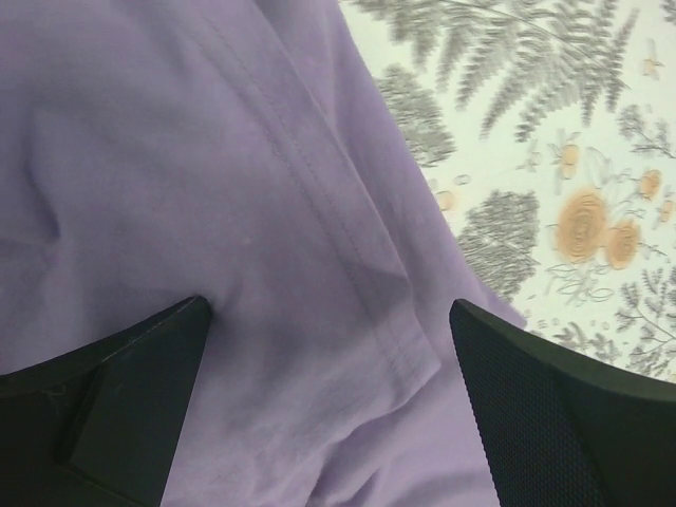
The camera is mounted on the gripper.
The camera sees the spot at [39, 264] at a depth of one hundred thirty millimetres.
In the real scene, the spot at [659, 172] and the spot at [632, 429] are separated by two hundred forty-eight millimetres, point to point.
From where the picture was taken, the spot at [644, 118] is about two hundred twenty-five millimetres away.
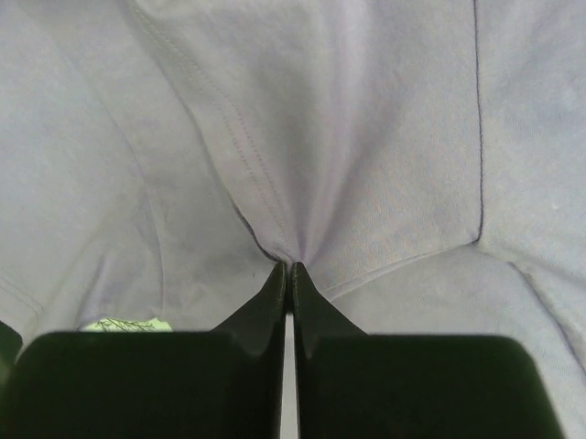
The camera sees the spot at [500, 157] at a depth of one hundred sixty millimetres.
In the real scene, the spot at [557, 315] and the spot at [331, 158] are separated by one hundred thirty-two millimetres, point to point.
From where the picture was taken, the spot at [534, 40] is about one hundred forty-nine millimetres away.
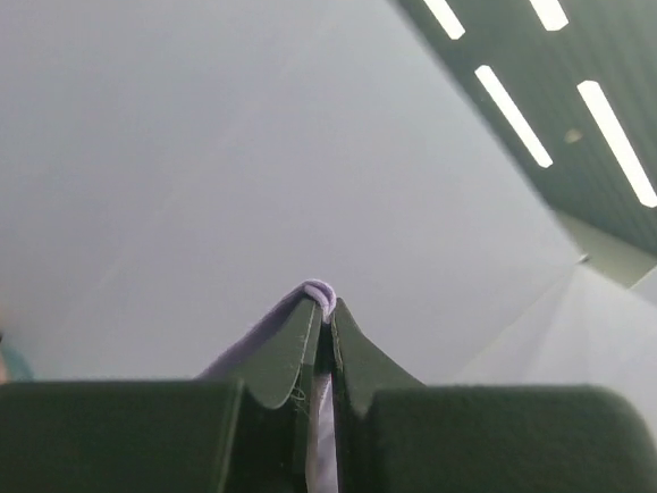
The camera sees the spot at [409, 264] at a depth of nine hundred fifty-five millimetres.
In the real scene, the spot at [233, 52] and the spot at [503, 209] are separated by six hundred forty-seven millimetres, point to point.
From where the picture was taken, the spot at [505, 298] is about one thousand eighty-seven millimetres away.
